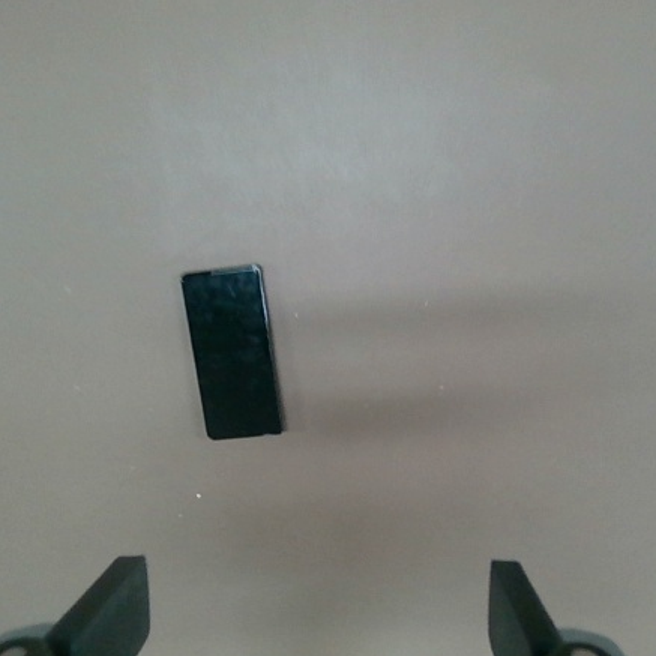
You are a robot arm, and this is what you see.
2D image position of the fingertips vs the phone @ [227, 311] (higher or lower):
Lower.
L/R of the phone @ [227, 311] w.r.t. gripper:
Left.
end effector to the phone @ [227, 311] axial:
363 mm.
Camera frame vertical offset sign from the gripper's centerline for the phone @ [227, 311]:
Up.
